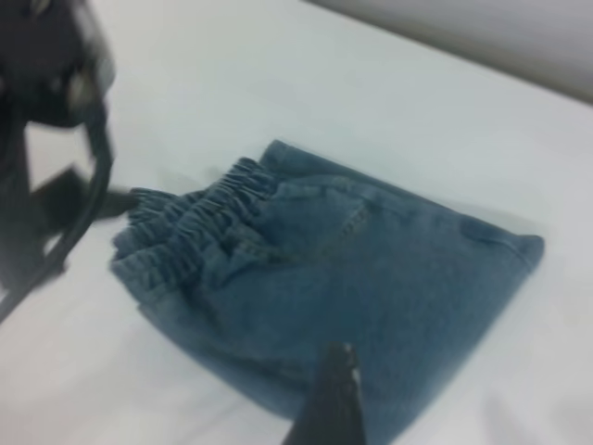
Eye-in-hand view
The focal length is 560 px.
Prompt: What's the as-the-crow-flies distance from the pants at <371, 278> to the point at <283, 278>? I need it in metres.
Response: Straight line: 0.074 metres.

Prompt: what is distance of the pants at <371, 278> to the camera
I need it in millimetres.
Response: It's 467 millimetres away.

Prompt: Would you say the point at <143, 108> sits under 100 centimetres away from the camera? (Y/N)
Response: Y

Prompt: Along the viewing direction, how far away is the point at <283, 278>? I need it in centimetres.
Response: 47.8 centimetres or so.

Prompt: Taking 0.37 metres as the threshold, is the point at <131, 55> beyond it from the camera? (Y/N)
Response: Y

